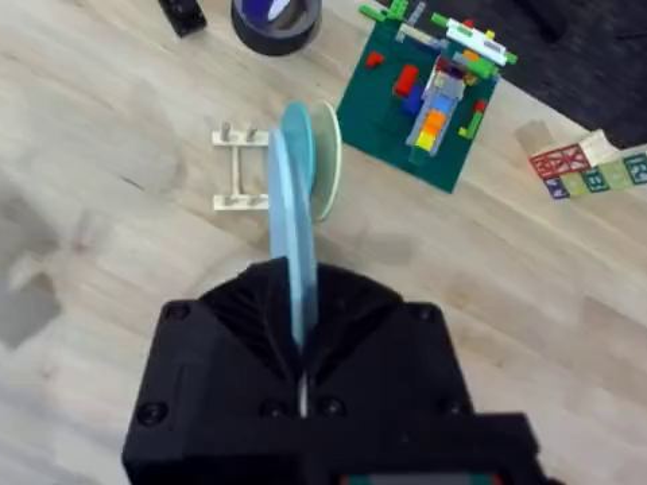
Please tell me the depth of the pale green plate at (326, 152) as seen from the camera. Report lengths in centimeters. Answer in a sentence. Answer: The range from the camera to the pale green plate at (326, 152) is 45.5 cm.
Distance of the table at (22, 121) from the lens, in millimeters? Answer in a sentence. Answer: The depth of the table at (22, 121) is 482 mm.
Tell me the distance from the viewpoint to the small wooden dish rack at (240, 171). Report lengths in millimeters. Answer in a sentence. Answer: Measured from the camera, the small wooden dish rack at (240, 171) is 523 mm away.
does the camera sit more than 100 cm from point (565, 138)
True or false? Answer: False.
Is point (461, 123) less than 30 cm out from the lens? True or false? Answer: False.
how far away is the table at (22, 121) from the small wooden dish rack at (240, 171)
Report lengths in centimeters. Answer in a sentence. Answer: In the real scene, the small wooden dish rack at (240, 171) and the table at (22, 121) are separated by 22.6 cm, point to point.
